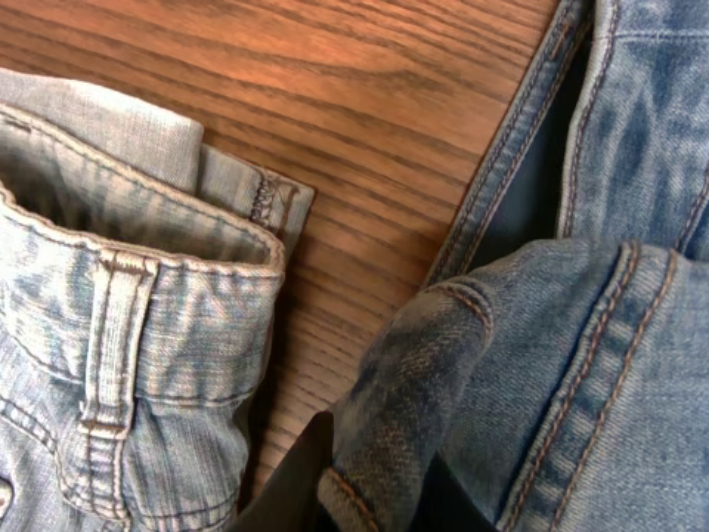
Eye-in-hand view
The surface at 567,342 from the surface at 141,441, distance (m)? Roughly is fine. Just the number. 0.12
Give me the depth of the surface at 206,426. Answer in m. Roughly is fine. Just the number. 0.13
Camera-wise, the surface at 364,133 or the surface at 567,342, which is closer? surface at 567,342
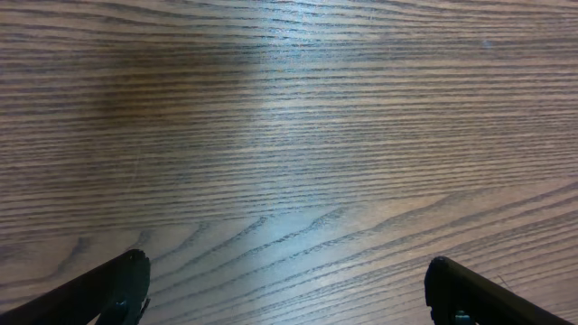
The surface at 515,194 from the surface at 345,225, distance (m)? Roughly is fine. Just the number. 0.12
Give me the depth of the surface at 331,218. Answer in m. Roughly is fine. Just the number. 0.18
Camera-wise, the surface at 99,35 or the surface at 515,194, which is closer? surface at 99,35
